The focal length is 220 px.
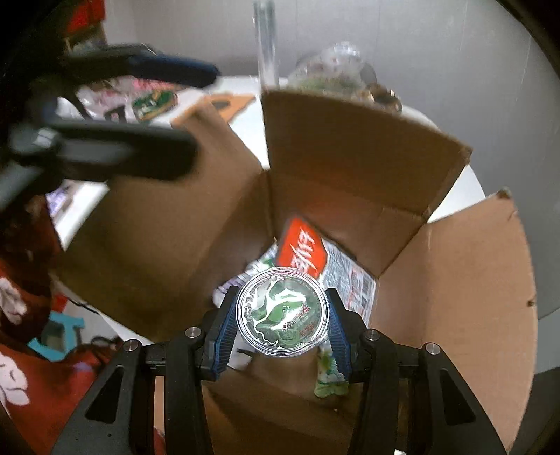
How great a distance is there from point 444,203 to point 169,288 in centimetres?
39.8

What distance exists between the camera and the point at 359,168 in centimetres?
12.7

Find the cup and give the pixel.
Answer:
(282, 312)

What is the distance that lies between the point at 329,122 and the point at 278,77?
487 mm

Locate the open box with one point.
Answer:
[350,168]

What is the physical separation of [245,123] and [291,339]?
45.6 cm

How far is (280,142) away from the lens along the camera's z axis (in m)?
0.138

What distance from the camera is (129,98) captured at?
0.523 metres

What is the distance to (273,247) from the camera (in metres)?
0.235

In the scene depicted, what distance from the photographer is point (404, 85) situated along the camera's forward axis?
2.353 ft

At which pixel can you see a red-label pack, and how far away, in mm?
(303,250), 169 mm

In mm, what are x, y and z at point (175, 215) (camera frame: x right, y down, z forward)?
(-60, -13, 114)

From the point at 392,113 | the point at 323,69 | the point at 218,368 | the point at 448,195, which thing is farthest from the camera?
the point at 323,69

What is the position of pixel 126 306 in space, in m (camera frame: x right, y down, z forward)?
(-0.081, 0.036, 0.089)

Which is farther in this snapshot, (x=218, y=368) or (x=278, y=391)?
(x=278, y=391)

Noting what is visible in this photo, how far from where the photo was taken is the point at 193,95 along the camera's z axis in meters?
0.590

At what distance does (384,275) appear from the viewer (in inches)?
7.86

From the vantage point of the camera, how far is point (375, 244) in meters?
0.177

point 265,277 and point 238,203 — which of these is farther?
point 238,203

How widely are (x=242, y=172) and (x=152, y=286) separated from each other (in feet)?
0.321
